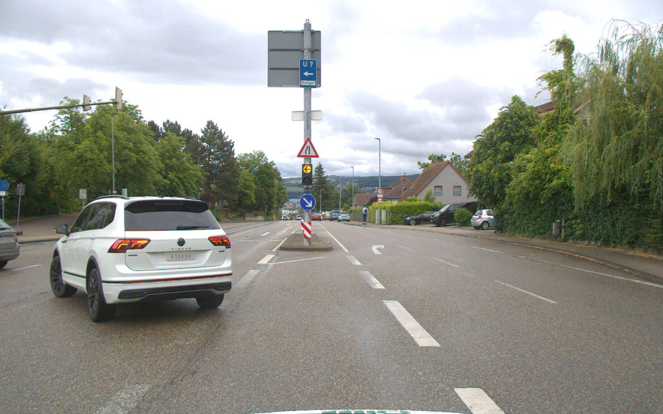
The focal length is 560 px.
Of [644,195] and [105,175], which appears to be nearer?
[644,195]

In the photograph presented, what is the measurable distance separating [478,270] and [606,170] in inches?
290

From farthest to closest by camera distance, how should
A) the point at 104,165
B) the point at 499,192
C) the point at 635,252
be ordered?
1. the point at 104,165
2. the point at 499,192
3. the point at 635,252

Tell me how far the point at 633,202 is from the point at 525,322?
1505 centimetres

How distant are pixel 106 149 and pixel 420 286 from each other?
4036cm

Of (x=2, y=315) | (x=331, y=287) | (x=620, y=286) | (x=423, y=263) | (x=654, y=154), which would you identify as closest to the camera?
(x=2, y=315)

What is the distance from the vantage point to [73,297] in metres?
9.54

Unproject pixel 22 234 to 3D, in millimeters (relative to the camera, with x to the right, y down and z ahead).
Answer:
(-8081, 766, 14355)

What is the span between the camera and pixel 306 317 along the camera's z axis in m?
7.53

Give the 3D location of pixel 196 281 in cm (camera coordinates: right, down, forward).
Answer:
(-180, 94, 714)

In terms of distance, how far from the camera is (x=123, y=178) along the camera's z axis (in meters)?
54.2

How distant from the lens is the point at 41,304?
903 centimetres

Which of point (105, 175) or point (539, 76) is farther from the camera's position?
point (105, 175)

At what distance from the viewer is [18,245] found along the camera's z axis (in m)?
14.2

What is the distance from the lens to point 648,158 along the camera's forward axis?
17.3 metres

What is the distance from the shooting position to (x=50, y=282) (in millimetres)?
11748

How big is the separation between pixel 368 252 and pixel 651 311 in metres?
11.4

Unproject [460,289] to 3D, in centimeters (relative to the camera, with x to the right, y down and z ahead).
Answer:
(231, 154, 1047)

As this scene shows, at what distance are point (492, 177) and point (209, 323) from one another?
2775cm

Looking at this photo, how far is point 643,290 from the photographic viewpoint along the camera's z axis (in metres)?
11.0

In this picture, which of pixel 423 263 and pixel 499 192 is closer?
pixel 423 263

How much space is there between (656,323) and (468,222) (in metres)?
39.3

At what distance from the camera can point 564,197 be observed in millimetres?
25096
